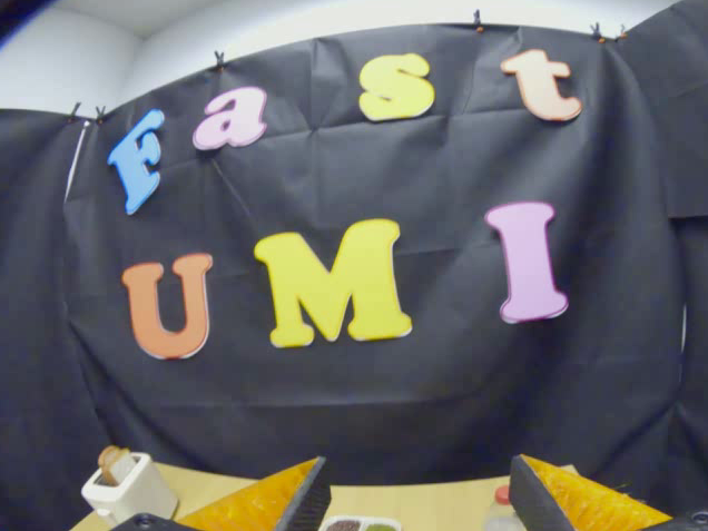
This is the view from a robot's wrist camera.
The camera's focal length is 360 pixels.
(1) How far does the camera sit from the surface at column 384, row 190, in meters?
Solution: About 0.850 meters
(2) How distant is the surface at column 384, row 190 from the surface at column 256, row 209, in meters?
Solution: About 0.324 meters
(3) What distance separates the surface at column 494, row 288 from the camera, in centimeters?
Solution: About 76.1 centimeters
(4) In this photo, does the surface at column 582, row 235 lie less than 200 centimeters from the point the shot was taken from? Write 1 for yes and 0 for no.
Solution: 1
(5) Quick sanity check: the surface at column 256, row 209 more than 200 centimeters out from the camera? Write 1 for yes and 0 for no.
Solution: 0
